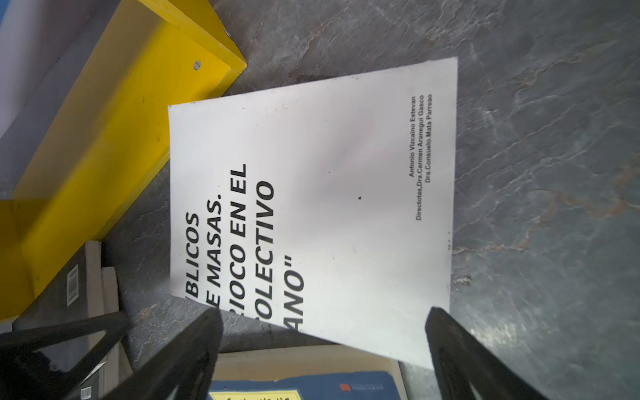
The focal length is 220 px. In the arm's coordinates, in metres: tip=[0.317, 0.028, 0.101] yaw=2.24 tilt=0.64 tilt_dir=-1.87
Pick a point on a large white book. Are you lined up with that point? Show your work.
Large white book: at (329, 173)
Spot straight below the gripper: (349, 284)
Gap right in the picture ≈ -0.012 m
Gap up in the picture ≈ 0.064 m
Picture right, in the arm's axes = (cos(yaw), sin(yaw)) = (cos(2.24), sin(2.24)) = (-0.620, 0.784)
Picture up, in the arm's axes = (-sin(yaw), cos(yaw)) = (-0.784, -0.620)
Move = gap right * picture right + gap up * picture up = -0.012 * (-0.620, 0.784) + 0.064 * (-0.784, -0.620) = (-0.043, -0.049) m
New position = tip + move = (0.317, 0.028) + (-0.043, -0.049) = (0.274, -0.021) m
Distance to move = sqrt((-0.043)^2 + (-0.049)^2) = 0.065 m
Lined up (within 0.02 m)? 0.065 >= 0.02, so no
